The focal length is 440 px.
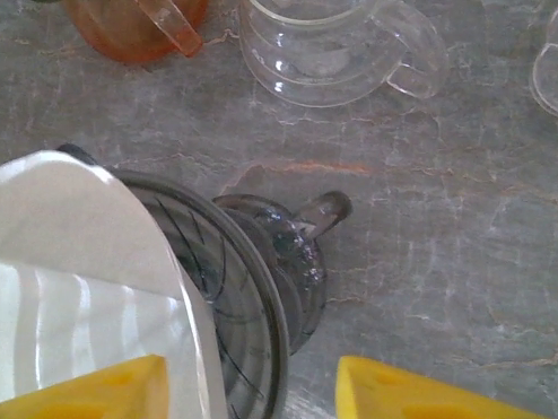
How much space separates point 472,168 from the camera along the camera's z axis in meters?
0.277

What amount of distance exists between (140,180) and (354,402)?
0.296ft

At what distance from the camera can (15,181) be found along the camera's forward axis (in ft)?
0.388

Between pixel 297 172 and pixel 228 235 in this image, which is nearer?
pixel 228 235

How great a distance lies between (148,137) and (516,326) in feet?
0.876

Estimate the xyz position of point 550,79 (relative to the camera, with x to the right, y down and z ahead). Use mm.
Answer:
(159, -76, 267)

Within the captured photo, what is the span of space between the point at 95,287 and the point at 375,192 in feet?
0.611

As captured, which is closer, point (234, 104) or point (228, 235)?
point (228, 235)

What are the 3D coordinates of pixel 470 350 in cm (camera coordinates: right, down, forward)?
(11.5, 8.5, 27.3)

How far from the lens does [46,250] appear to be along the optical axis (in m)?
0.138

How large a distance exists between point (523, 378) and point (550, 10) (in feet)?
0.726

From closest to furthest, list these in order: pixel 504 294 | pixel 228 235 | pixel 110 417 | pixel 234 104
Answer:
pixel 110 417, pixel 228 235, pixel 504 294, pixel 234 104

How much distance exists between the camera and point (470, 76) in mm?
280

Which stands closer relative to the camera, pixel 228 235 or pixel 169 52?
pixel 228 235

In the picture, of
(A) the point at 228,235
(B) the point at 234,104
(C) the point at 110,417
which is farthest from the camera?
(B) the point at 234,104

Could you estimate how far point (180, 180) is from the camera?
0.304 meters

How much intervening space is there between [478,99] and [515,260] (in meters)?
0.100

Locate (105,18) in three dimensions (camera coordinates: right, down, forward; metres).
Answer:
(-0.125, -0.137, 0.309)

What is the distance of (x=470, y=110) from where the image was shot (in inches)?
10.99

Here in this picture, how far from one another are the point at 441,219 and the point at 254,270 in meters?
0.191

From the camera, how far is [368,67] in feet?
0.948

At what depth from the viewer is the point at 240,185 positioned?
299 millimetres

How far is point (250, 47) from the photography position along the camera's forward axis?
0.301 m
